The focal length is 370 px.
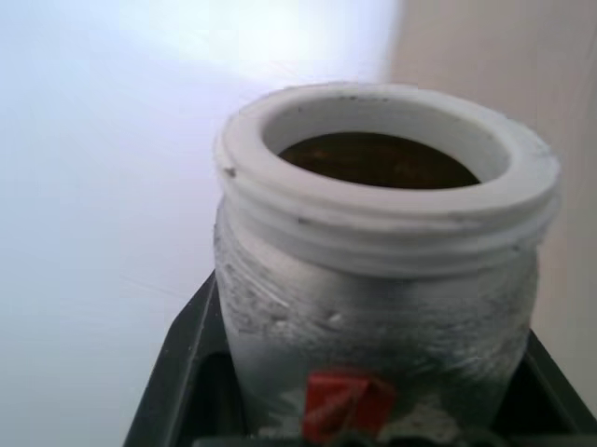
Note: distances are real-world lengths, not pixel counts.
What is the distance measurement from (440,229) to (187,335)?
0.046 metres

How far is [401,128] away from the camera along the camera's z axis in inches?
2.55

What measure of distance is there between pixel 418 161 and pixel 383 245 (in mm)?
17

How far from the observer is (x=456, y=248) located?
0.060m

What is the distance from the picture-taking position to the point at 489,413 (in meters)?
0.065

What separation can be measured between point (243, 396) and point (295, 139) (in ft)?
0.150

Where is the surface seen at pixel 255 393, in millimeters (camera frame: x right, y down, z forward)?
(-7, 29, 62)

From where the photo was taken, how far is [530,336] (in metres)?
0.067

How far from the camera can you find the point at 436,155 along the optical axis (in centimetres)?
6.3

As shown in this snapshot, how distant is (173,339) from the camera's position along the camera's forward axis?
2.43 inches

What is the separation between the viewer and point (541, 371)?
0.062 m

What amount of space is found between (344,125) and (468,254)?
31 millimetres

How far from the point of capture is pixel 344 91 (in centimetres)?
6.6

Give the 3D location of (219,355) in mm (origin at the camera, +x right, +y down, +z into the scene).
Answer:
(-13, 22, 61)

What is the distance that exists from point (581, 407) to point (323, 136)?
0.062 m

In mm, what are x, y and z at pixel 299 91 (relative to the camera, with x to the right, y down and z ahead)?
(0, -25, 70)

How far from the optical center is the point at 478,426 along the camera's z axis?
65 millimetres
